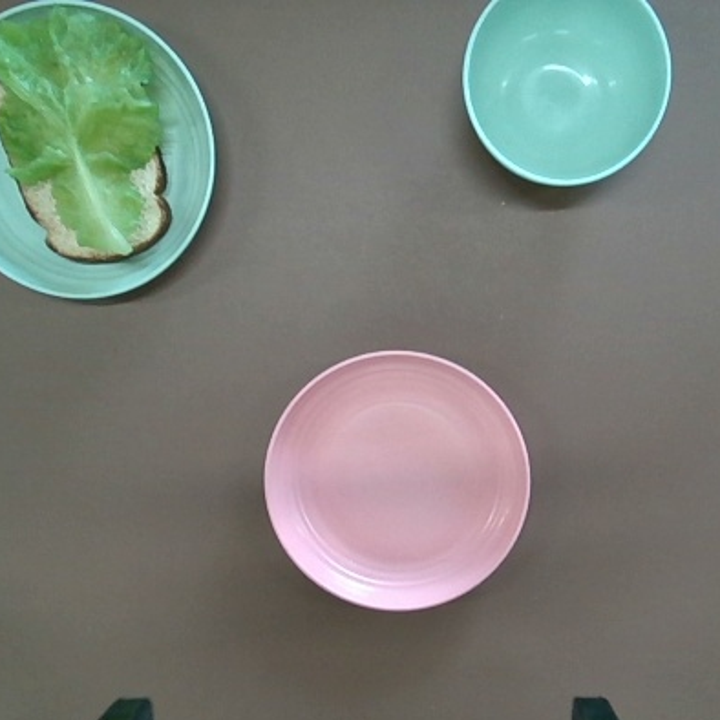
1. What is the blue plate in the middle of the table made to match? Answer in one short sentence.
The plate in the middle is pink, not blue.
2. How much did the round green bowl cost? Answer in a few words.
Can't tell from the photo.
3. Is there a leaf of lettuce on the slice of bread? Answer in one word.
Yes
4. Estimate the pink plate at pixel (397, 479)'s real width, not how big it looks in the image. Report lengths in cm. Return JSON.
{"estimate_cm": 19.6}
